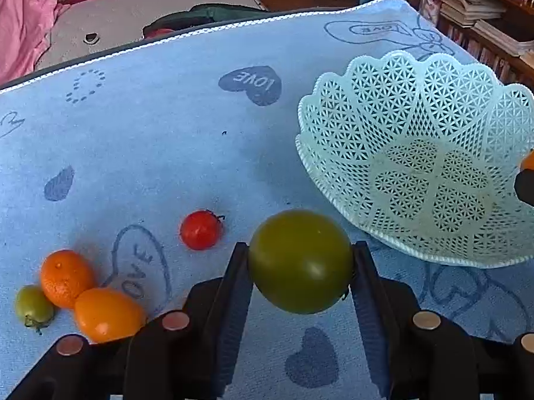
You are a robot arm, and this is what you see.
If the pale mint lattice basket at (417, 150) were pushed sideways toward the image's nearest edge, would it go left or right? right
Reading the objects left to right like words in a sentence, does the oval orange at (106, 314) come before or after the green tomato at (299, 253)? before
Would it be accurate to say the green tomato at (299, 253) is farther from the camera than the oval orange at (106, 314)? no
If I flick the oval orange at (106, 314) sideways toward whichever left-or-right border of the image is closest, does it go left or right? left
